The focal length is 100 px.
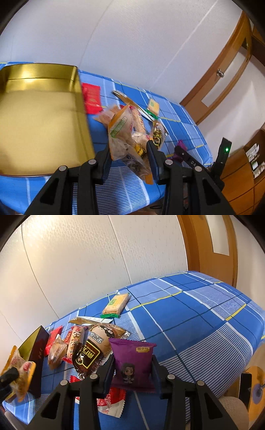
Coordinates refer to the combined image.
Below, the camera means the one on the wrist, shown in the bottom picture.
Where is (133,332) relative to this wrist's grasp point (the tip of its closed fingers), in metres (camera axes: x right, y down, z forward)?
(0.002, -0.032, 0.066)

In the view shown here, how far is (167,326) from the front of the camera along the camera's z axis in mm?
182

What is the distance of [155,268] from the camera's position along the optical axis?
0.416 metres

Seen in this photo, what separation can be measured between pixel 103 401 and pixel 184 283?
0.390 meters

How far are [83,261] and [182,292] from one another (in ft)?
1.267

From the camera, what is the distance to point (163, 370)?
8.7cm

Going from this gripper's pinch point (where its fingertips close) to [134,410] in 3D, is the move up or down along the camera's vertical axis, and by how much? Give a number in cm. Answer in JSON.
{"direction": "down", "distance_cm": 6.4}

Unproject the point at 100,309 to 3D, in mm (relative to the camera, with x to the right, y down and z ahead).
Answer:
(-102, -66, 308)

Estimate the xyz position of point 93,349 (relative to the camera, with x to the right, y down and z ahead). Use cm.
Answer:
(-6.5, 3.2, 15.7)

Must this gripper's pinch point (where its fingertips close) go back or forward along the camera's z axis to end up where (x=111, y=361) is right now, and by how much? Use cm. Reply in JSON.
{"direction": "back", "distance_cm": 3.0}

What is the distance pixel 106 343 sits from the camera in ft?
0.551

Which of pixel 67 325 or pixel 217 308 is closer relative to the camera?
pixel 217 308

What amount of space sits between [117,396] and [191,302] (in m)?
0.249

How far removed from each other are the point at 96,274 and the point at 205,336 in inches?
16.81

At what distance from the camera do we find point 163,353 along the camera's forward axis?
5.79 inches

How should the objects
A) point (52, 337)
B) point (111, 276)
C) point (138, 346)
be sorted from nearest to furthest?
point (138, 346)
point (52, 337)
point (111, 276)

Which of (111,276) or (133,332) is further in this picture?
(111,276)

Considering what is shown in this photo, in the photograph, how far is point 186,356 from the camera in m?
0.130

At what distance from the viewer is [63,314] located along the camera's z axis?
0.408 m

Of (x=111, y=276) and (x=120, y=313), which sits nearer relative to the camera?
(x=120, y=313)

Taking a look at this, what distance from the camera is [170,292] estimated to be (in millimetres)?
272

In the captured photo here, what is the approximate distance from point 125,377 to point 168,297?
0.234 m

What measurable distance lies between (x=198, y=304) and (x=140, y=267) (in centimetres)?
31.9

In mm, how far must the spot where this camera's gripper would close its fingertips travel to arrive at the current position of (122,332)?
68

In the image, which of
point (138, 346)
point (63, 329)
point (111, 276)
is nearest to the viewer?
point (138, 346)

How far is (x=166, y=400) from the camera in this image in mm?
97

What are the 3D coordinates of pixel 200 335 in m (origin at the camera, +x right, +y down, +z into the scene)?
(0.117, 0.009, 0.146)
